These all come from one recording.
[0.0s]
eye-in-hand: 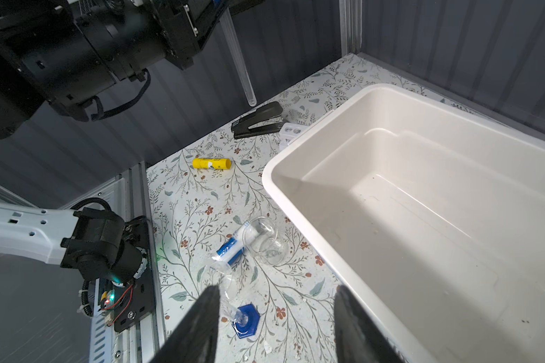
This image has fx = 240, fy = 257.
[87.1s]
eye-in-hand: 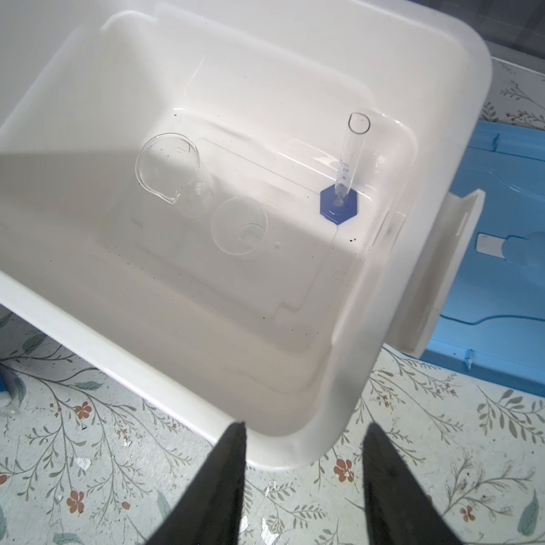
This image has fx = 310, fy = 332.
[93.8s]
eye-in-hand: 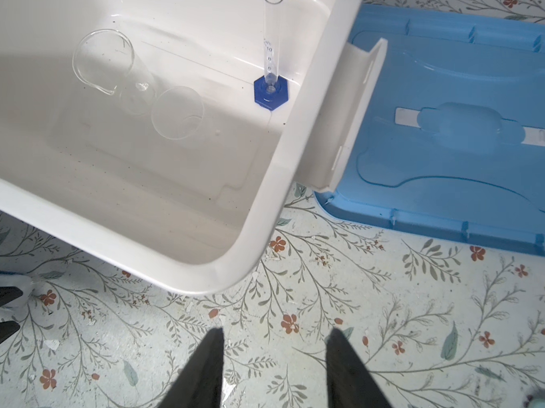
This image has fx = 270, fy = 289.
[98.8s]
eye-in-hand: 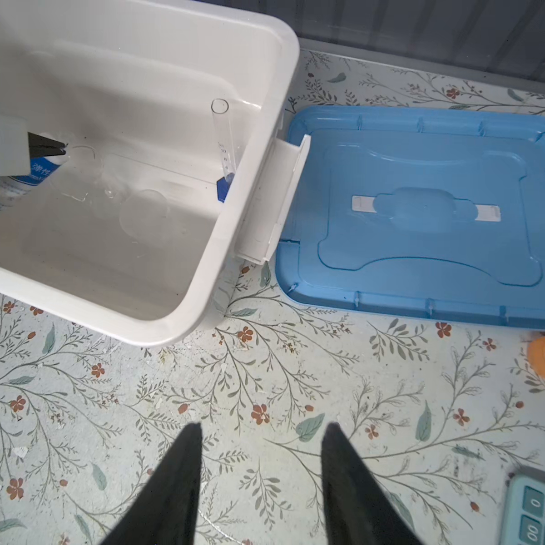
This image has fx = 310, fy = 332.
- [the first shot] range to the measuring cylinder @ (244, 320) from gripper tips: 31.2 cm
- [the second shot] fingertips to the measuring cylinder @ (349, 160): 19.5 cm
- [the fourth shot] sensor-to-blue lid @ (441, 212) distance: 35.3 cm
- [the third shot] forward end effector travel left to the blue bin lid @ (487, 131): 23.1 cm
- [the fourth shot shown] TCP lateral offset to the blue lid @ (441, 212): right by 21.1 cm
